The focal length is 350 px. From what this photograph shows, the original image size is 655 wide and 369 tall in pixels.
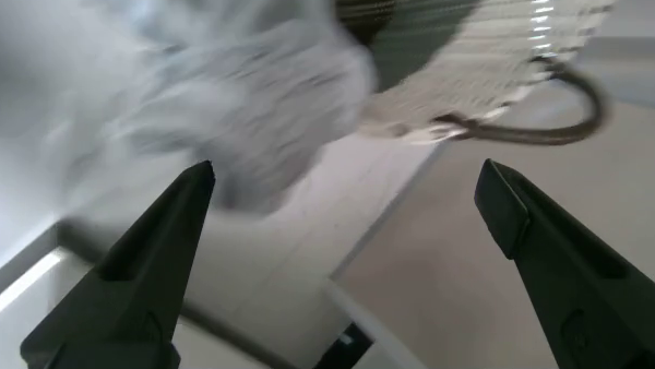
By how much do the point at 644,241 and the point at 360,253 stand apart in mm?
569

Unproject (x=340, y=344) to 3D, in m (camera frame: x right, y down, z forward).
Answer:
(0.035, 0.460, 1.017)

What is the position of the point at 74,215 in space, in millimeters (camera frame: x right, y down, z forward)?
(-406, 50, 551)

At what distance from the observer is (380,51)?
0.495 meters

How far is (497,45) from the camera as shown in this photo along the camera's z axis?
0.375m

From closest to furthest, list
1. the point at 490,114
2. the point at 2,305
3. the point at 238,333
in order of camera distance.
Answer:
the point at 490,114 < the point at 2,305 < the point at 238,333

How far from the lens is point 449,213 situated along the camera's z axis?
86.4 cm

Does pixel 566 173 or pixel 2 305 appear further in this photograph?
pixel 566 173

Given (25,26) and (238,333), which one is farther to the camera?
(238,333)

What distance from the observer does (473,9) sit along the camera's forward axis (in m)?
0.448

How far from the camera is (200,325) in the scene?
76.6 centimetres

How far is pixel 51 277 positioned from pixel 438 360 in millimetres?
686

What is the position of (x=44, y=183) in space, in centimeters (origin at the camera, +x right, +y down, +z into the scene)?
(-42.9, -0.1, 51.6)

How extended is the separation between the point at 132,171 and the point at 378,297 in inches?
23.13

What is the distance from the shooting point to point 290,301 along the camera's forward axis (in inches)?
35.03

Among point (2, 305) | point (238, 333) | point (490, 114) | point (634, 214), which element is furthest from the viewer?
point (238, 333)

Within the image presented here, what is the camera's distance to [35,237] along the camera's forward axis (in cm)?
53.2

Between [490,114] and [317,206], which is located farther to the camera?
[317,206]

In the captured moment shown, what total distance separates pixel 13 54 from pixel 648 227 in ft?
3.549

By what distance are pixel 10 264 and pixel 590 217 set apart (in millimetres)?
1046

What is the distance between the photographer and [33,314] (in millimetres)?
454

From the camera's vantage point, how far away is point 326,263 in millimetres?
903

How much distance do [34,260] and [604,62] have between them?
4.532 ft
